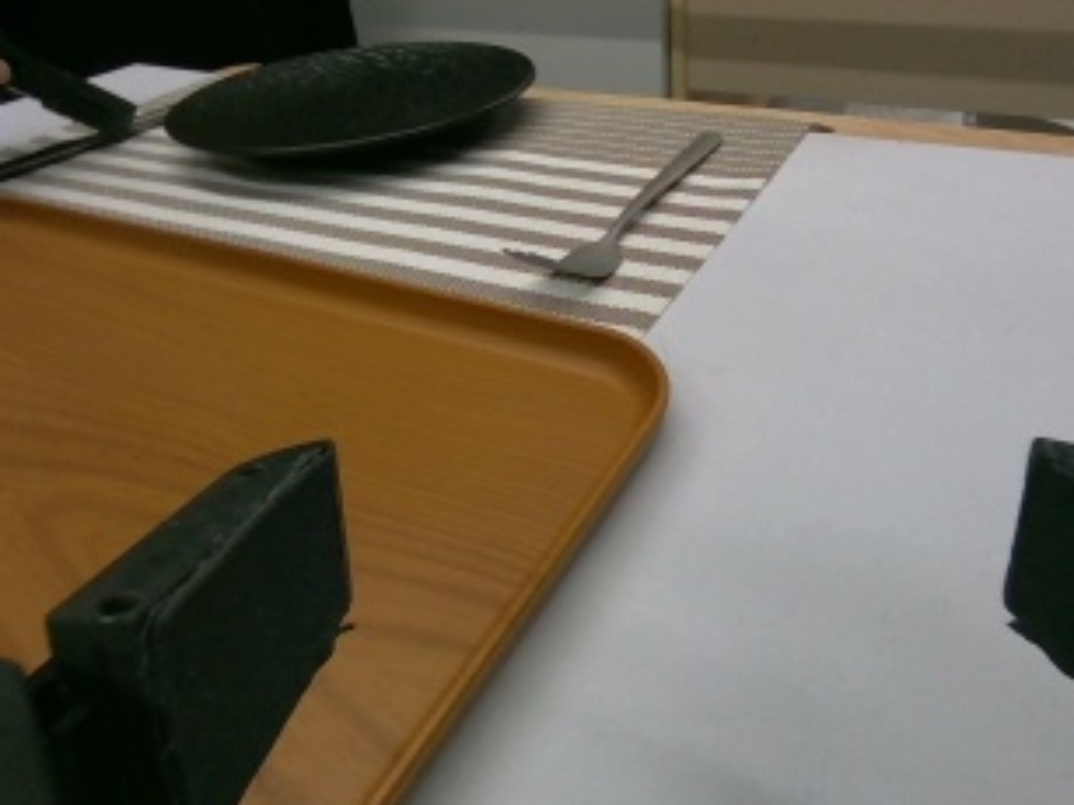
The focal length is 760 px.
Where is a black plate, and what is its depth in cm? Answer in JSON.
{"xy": [348, 99], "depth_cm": 46.7}
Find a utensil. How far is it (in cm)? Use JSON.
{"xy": [592, 260], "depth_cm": 29.8}
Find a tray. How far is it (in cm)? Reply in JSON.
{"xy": [103, 355], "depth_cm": 25.8}
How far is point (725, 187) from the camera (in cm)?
34.7
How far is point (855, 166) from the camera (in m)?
0.36
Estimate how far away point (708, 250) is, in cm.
30.2
